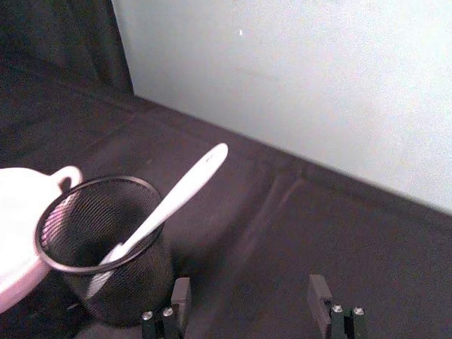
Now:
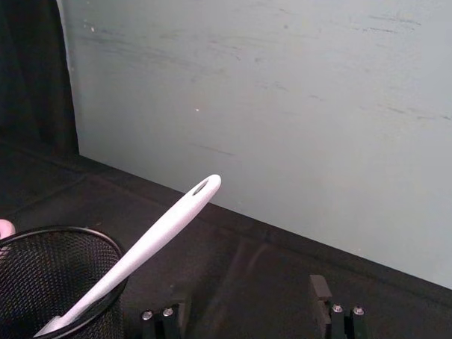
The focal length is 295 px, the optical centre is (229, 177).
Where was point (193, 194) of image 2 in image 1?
[206, 161]
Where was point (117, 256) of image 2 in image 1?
[158, 200]
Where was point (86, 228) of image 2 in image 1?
[133, 178]
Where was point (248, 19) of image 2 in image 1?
out of view
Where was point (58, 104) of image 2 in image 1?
[106, 36]
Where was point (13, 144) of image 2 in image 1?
[72, 85]
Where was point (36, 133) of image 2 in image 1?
[91, 67]
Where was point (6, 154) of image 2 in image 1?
[68, 96]
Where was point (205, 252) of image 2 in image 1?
[243, 187]
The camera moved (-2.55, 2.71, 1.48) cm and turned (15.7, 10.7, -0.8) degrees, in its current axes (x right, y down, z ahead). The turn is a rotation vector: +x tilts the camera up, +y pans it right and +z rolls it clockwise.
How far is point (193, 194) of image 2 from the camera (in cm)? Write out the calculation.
Match in image 1: (206, 161)
Lens distortion: small
Corrected for the turn = (206, 161) rotated by (-15.7, -10.7, 0.8) degrees = (147, 243)
Parallax in y = 243 - 194 = 49 px
Pixels from centre = 243 - 177 = 66 px
Depth = (focal length × move down - pixels from centre × move ahead) / parallax = (295 × 2.71 - 66 × 1.48) / 49 = (799.45 - 97.68) / 49 = 701.77 / 49 = 14.3 cm
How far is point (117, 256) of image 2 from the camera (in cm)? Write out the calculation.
Match in image 1: (158, 200)
Lens distortion: small
Corrected for the turn = (158, 200) rotated by (-15.7, -10.7, 0.8) degrees = (88, 289)
Parallax in y = 289 - 256 = 33 px
Pixels from centre = 289 - 177 = 112 px
Depth = (focal length × move down - pixels from centre × move ahead) / parallax = (295 × 2.71 - 112 × 1.48) / 33 = (799.45 - 165.76) / 33 = 633.69 / 33 = 19.2 cm
